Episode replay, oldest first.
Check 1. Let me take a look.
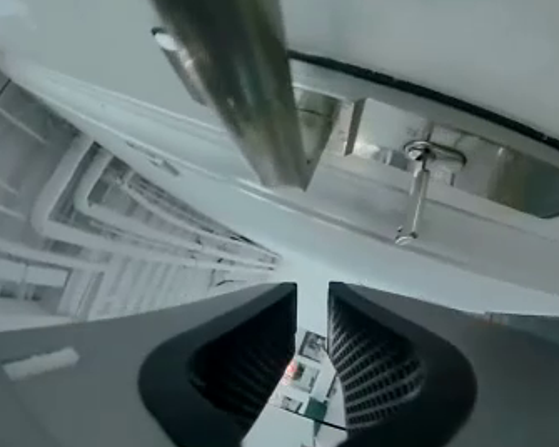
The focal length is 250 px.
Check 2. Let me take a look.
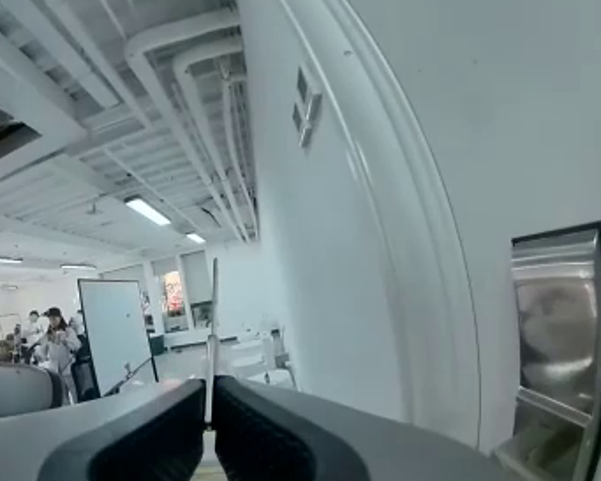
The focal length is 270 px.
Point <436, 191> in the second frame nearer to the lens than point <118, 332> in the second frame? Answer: yes
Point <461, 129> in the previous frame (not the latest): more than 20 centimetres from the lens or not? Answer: no
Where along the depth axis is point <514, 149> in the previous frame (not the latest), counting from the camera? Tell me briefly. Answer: Somewhere near 10.4 centimetres.
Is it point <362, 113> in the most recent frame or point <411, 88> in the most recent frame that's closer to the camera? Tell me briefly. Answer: Point <411, 88> in the most recent frame, I think.
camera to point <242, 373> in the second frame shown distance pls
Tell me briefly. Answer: The depth is 296.7 centimetres.
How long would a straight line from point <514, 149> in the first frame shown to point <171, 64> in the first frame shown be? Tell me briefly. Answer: About 26.7 centimetres.
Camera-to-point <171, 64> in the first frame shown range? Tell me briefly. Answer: Looks like 18.7 centimetres.
